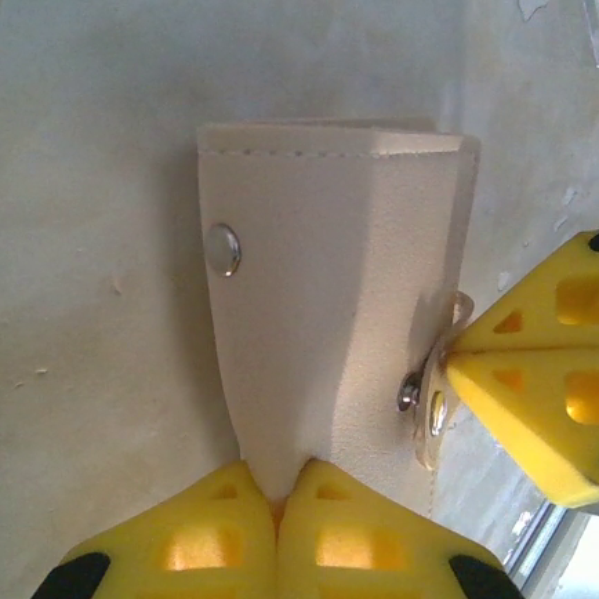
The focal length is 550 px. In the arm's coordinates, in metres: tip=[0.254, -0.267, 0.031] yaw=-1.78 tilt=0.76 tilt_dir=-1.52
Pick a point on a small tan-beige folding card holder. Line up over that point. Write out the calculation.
Small tan-beige folding card holder: at (323, 282)
Spot straight below the gripper: (214, 455)
Error right in the picture ~ 0.004 m
Error up in the picture ~ 0.040 m
Picture right, in the arm's axes = (cos(yaw), sin(yaw)) = (cos(-1.78), sin(-1.78)) = (-0.208, -0.978)
Picture up, in the arm's axes = (-sin(yaw), cos(yaw)) = (0.978, -0.208)
Move = error right * picture right + error up * picture up = 0.004 * (-0.208, -0.978) + 0.040 * (0.978, -0.208) = (0.038, -0.012) m
Goal = tip + move = (0.254, -0.267) + (0.038, -0.012) = (0.292, -0.279) m
Length of the move = sqrt(0.038**2 + (-0.012)**2) = 0.040 m
Lined up already (within 0.02 m)? 0.040 >= 0.02, so no
